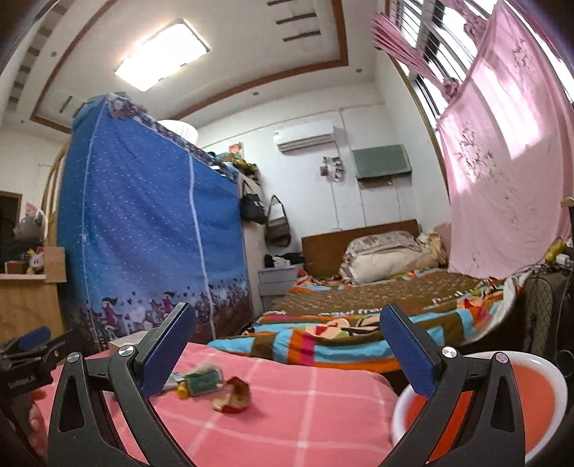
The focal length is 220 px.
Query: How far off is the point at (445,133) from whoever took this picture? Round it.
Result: 1.27 metres
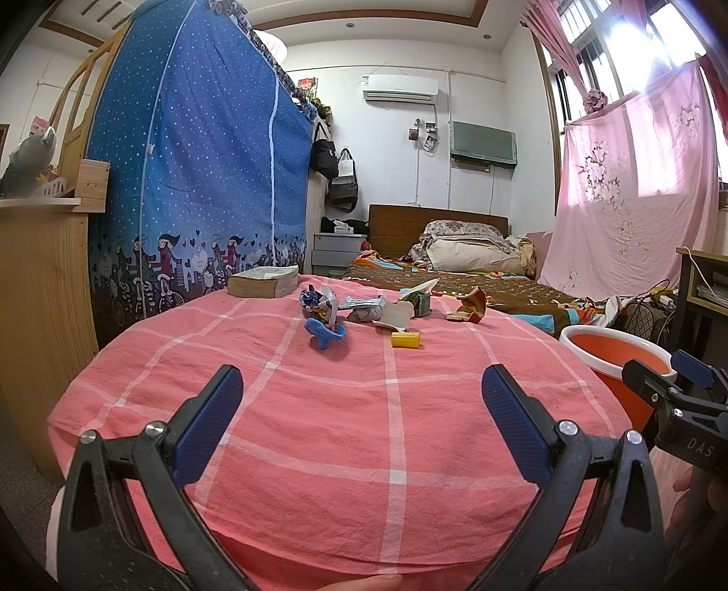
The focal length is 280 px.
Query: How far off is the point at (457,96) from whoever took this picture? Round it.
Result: 2.39 metres
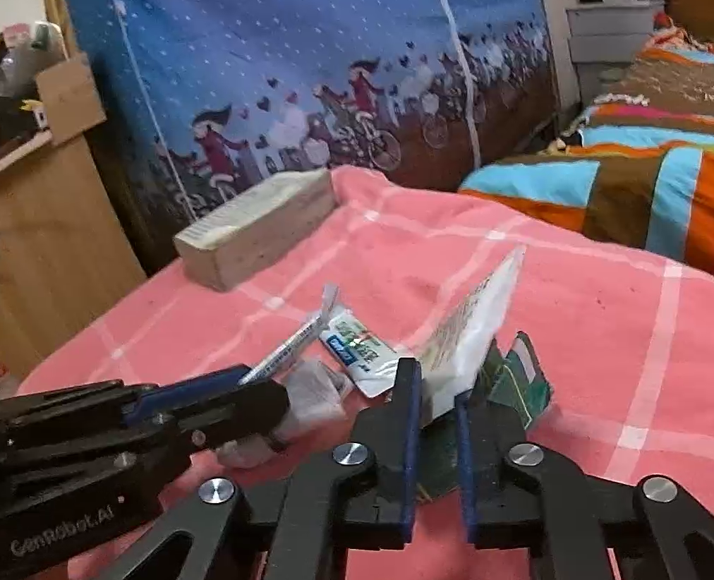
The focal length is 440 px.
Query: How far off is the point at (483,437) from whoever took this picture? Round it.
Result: 0.08 metres
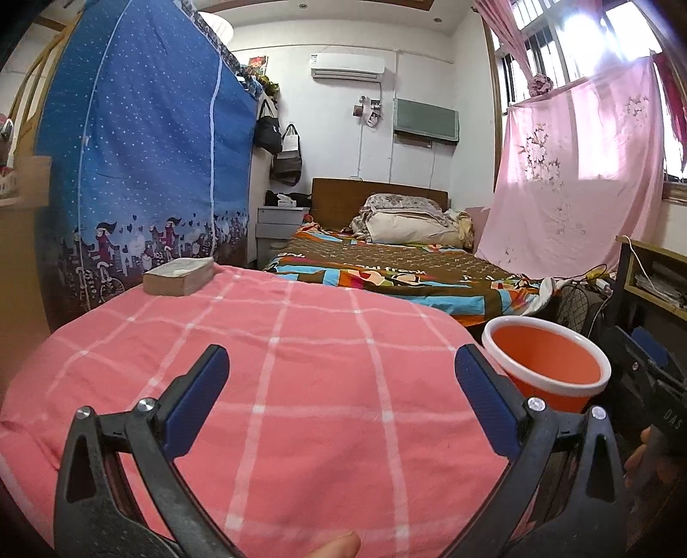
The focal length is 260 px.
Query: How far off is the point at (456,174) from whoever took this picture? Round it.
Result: 2.47 metres
